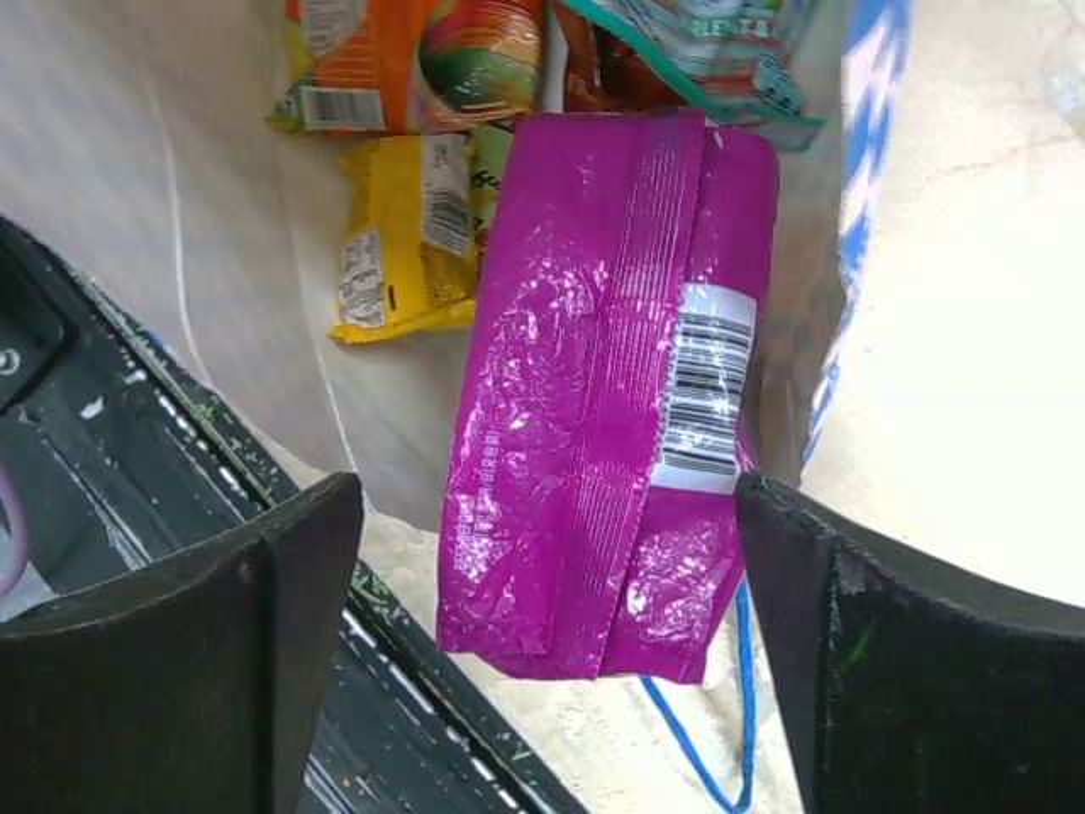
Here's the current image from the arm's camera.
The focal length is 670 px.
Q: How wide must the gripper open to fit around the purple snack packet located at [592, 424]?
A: 6.5cm
